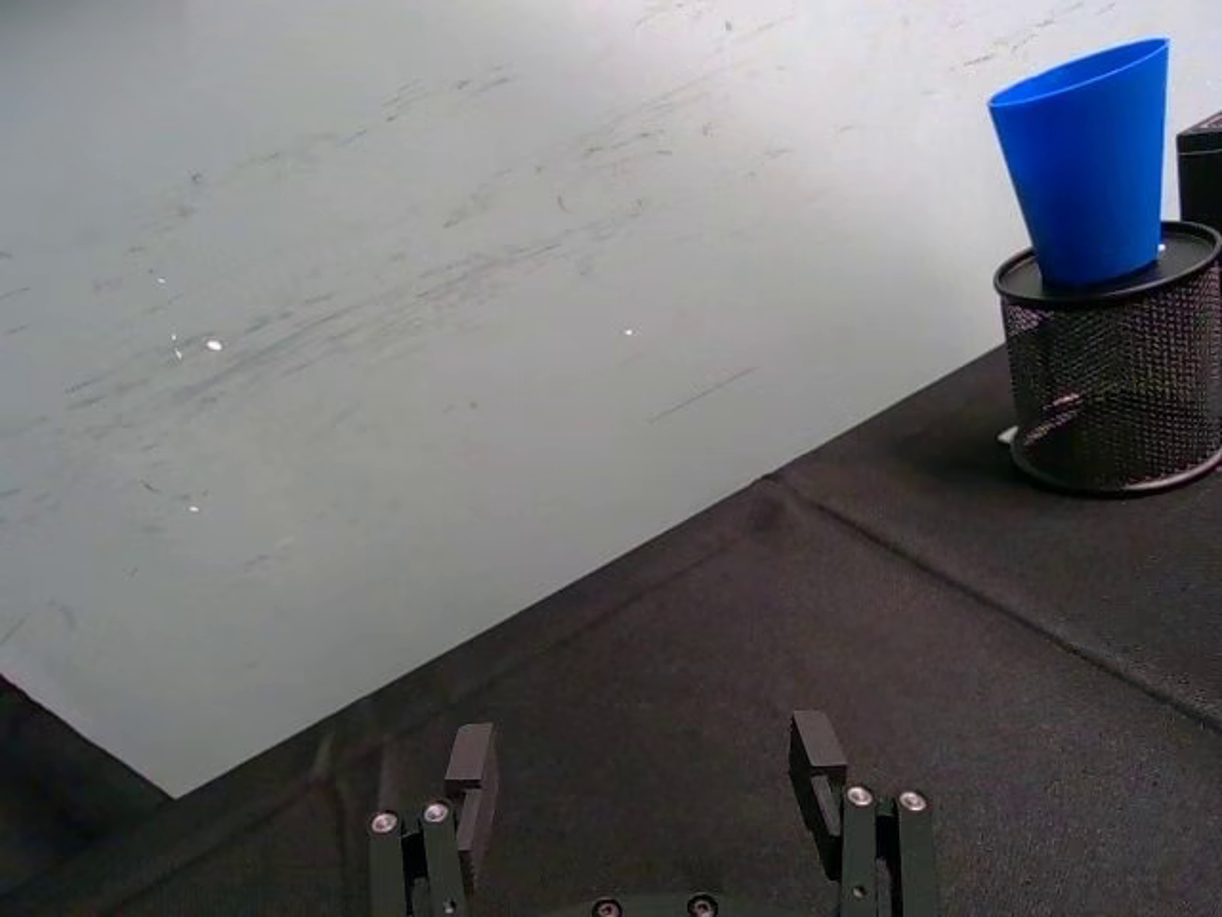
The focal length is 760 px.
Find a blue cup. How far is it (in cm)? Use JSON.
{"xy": [1079, 125], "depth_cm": 28.5}
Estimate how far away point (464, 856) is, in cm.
13.8
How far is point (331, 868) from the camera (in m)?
0.316
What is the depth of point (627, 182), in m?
0.654
